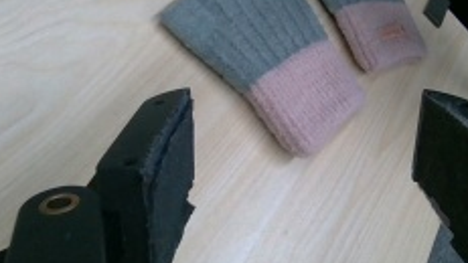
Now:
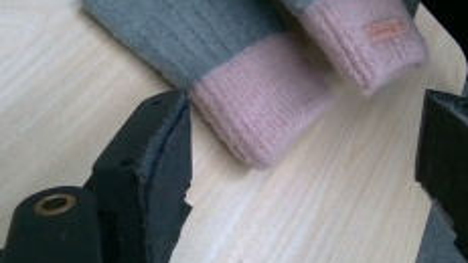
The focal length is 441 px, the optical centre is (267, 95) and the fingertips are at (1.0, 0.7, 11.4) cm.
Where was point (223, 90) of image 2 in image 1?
[274, 91]
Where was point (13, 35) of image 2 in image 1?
[110, 45]
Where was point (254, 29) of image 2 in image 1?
[298, 38]
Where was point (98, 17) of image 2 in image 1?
[173, 30]
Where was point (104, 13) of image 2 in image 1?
[178, 26]
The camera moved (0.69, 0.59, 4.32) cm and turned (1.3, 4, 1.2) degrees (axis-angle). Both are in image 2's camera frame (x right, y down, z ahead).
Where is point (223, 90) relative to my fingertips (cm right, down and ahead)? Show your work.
Match in image 1: (274, 91)
Lens distortion: small
Without the rotation = (274, 91) rotated by (-1.3, -4, -1.2) degrees = (243, 101)
Disparity in x = 243 - 223 = 20 px
Pixels from centre = 243 - 267 = -24 px
Depth = (focal length * move right - pixels from centre * move ahead) / disparity = (441 * 0.69 - (-24) * 4.32) / 20 = (304.29 - (-103.68)) / 20 = 407.97 / 20 = 20.4 cm
Right of the camera = (x - centre x) * depth / focal length = (223 - 267) * 20.4 / 441 = -2.0 cm
Down from the camera = (y - centre y) * depth / focal length = (90 - 95) * 20.4 / 441 = -0.2 cm
From the fingertips = (right, down, depth) - fingertips = (-2.0, -0.2, 20.4) - (1.0, 0.7, 11.4) = (-3.0, -0.9, 9.0) cm
If I closed now, would that point be between the fingertips? no
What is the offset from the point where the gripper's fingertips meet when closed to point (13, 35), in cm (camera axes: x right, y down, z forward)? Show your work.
Match in image 1: (110, 45)
Lens distortion: small
Without the rotation = (110, 45) rotated by (-1.3, -4, -1.2) degrees = (74, 58)
Disparity in x = 74 - 13 = 61 px
Pixels from centre = 74 - 267 = -193 px
Depth = (focal length * move right - pixels from centre * move ahead) / disparity = (441 * 0.69 - (-193) * 4.32) / 61 = (304.29 - (-833.76)) / 61 = 1138.05 / 61 = 18.7 cm
Right of the camera = (x - centre x) * depth / focal length = (13 - 267) * 18.7 / 441 = -10.8 cm
Down from the camera = (y - centre y) * depth / focal length = (35 - 95) * 18.7 / 441 = -2.5 cm
From the fingertips = (right, down, depth) - fingertips = (-10.8, -2.5, 18.7) - (1.0, 0.7, 11.4) = (-11.8, -3.2, 7.3) cm
If I closed now, would that point be between the fingertips? no
